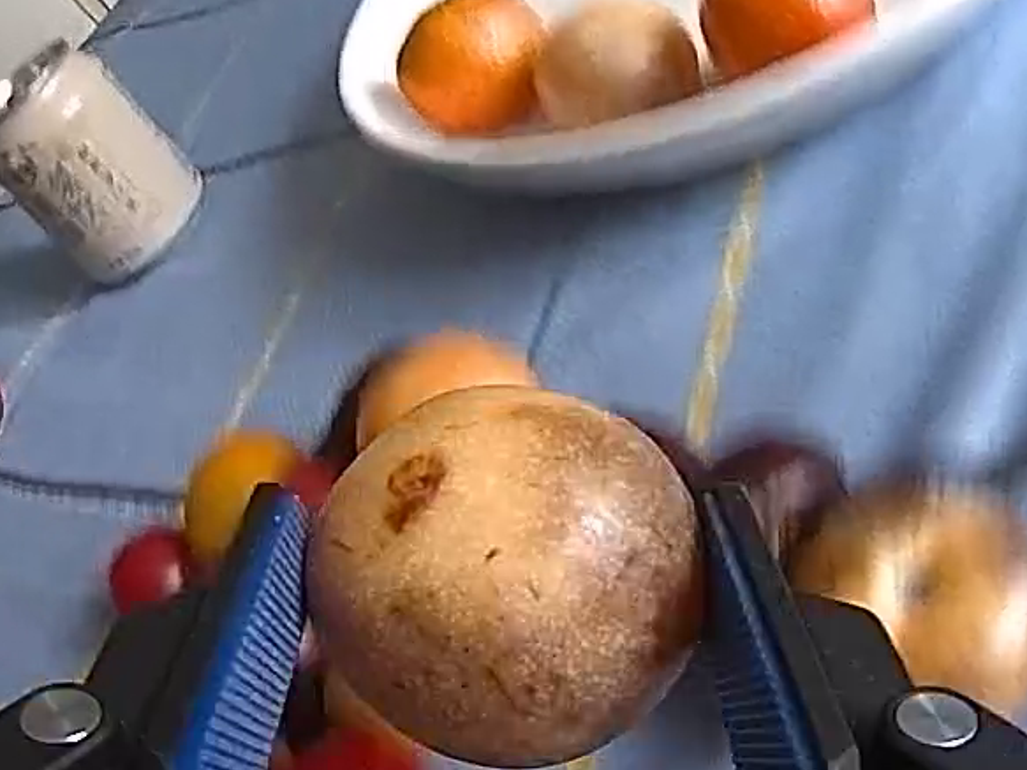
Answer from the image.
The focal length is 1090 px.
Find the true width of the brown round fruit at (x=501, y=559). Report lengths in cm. 3.9 centimetres
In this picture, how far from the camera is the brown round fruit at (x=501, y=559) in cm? 10.0 centimetres
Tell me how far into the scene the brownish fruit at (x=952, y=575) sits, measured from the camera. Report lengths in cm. 14.7 centimetres
